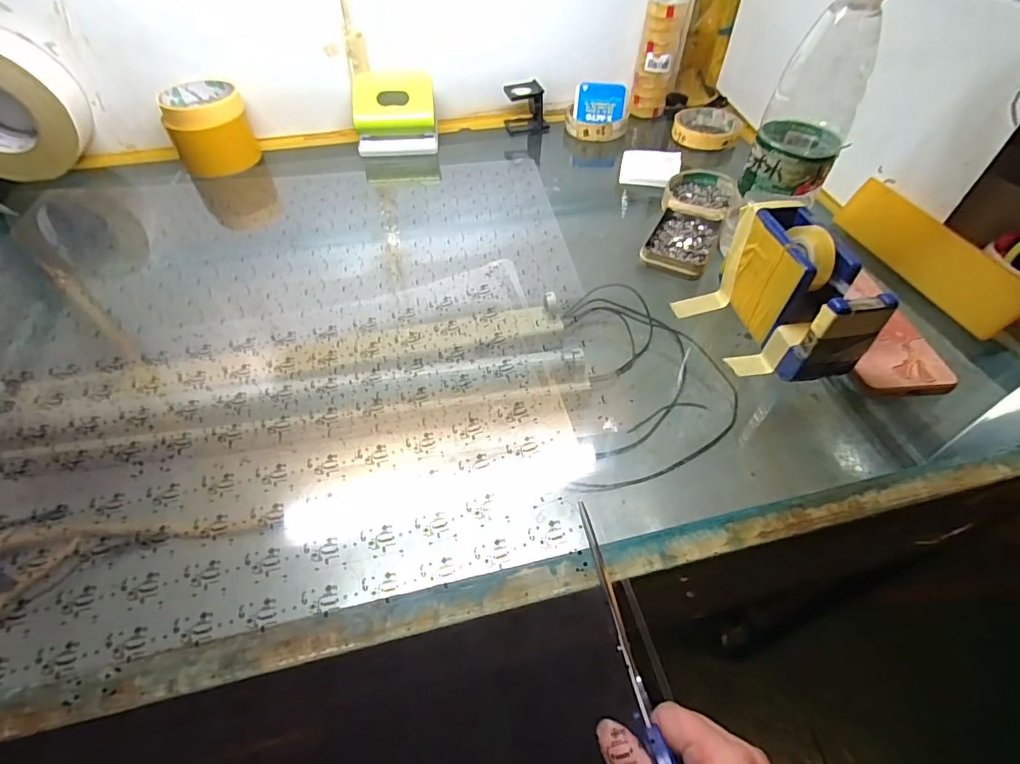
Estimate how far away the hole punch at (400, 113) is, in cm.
61.7
